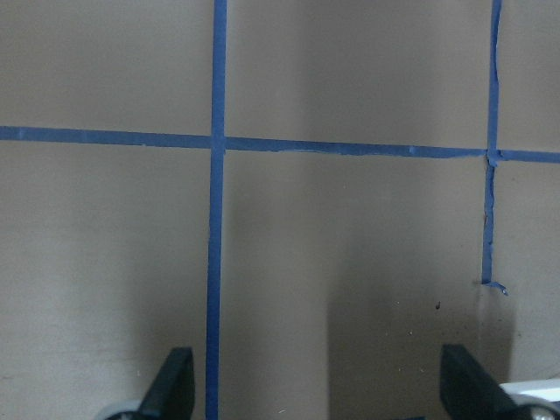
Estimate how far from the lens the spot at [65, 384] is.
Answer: 303 millimetres
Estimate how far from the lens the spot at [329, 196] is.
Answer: 342 millimetres
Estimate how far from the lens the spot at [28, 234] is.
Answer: 298 millimetres
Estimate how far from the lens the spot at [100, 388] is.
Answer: 308 millimetres
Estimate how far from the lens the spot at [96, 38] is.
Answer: 305 millimetres
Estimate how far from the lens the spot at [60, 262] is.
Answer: 302 millimetres
